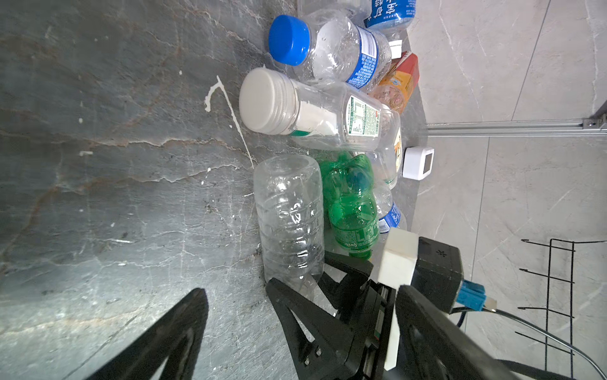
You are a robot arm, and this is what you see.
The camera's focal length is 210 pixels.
Input: Turn the image upside down: which of the white-capped bottle located at 315,115 or the green bottle located at 352,211 would now appear lower?
Output: The white-capped bottle.
Input: Suppose you tipped the photo onto its side so its top edge faced right. Which of the green bottle located at 352,211 or the white-capped bottle located at 315,115 would sit nearer the right edge?
Output: The white-capped bottle.
